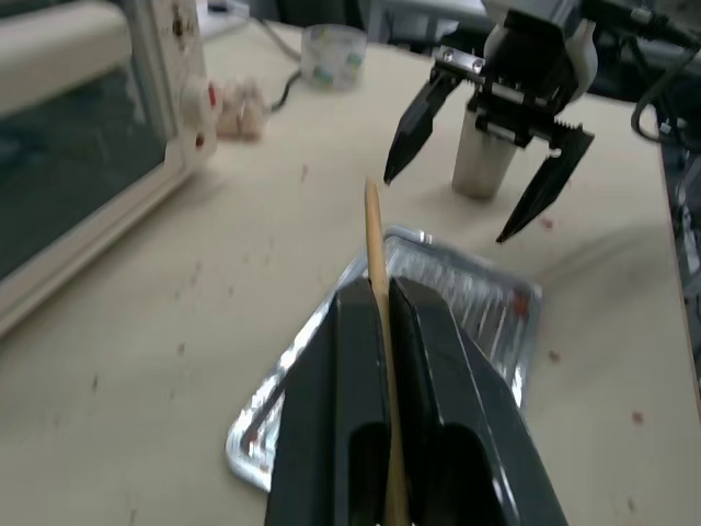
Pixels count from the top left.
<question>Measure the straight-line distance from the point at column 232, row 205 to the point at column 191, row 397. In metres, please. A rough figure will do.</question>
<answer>About 0.19 m</answer>
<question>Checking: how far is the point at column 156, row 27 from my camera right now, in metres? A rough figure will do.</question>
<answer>About 0.31 m</answer>
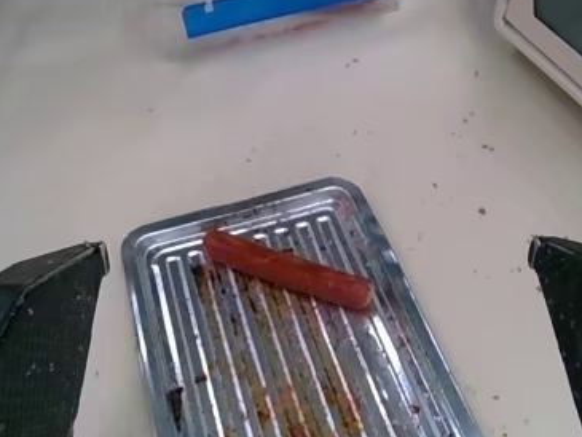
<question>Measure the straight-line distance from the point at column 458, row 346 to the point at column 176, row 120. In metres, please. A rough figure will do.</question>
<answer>About 0.22 m</answer>
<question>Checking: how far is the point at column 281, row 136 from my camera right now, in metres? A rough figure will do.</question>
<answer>About 0.40 m</answer>
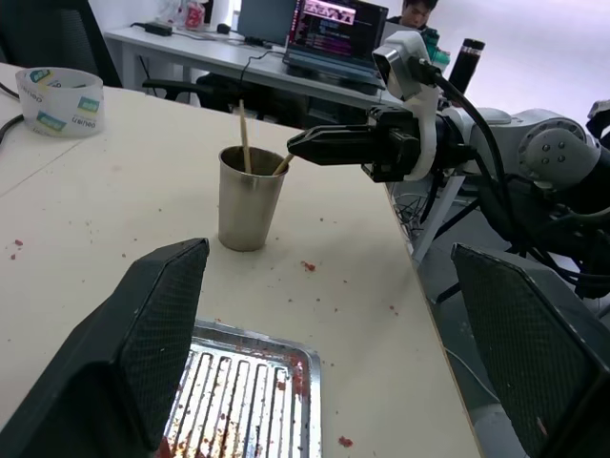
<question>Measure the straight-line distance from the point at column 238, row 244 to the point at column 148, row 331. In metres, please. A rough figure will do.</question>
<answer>About 0.30 m</answer>
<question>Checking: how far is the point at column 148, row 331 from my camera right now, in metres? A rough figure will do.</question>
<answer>About 0.07 m</answer>
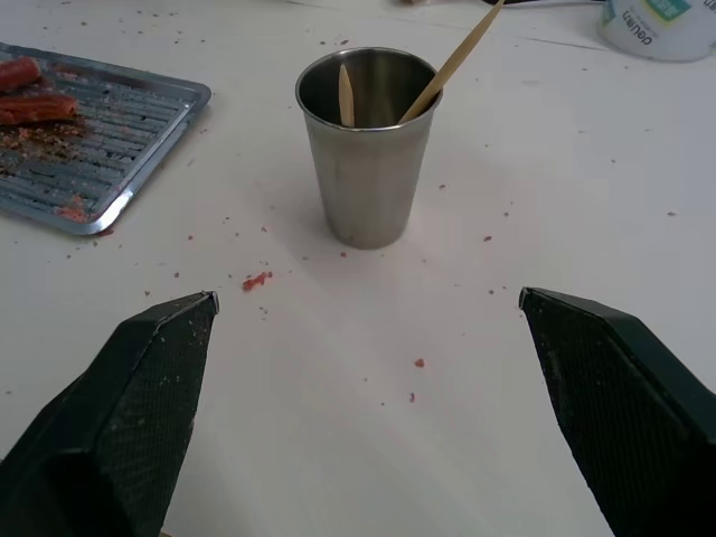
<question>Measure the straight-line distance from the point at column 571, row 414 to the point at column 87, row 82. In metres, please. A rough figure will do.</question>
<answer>About 0.42 m</answer>
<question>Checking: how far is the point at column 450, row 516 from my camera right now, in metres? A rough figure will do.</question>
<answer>About 0.18 m</answer>
